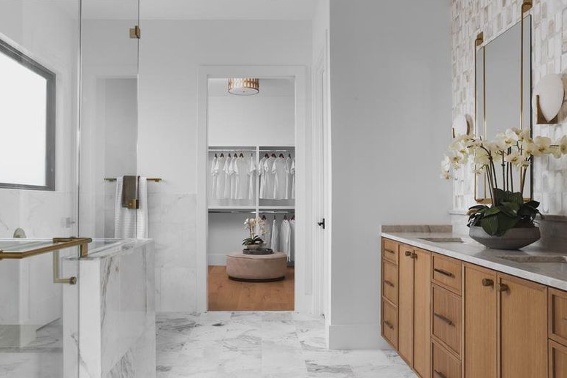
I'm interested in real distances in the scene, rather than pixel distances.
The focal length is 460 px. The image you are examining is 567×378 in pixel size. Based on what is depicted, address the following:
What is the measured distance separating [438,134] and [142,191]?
244cm

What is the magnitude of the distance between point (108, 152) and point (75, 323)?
0.75 metres

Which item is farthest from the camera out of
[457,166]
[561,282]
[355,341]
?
[355,341]

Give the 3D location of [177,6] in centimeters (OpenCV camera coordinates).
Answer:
(-93, -160, 404)

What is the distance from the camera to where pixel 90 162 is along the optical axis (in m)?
1.82

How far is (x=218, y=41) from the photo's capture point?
4303mm

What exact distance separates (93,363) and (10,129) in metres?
0.87

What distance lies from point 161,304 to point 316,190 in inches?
70.5

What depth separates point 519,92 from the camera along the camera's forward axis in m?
2.42

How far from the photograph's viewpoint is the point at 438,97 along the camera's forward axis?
10.9 feet

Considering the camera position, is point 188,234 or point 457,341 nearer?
point 457,341

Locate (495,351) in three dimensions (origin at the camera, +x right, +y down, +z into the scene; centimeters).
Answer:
(75, 57, 164)

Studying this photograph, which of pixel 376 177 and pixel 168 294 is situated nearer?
pixel 376 177

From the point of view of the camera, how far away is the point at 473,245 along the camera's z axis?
8.03 ft

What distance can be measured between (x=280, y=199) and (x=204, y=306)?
287 centimetres

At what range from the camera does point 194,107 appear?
426 centimetres

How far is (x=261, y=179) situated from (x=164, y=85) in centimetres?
267

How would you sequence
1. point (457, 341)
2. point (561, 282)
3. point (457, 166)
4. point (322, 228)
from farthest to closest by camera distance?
point (322, 228)
point (457, 166)
point (457, 341)
point (561, 282)

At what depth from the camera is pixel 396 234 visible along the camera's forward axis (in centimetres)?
303

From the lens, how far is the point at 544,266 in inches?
67.0

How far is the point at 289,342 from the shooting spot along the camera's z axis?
11.1 feet

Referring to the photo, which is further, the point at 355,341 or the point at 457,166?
the point at 355,341

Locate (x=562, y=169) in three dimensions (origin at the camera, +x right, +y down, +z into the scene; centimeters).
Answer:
(125, -9, 211)
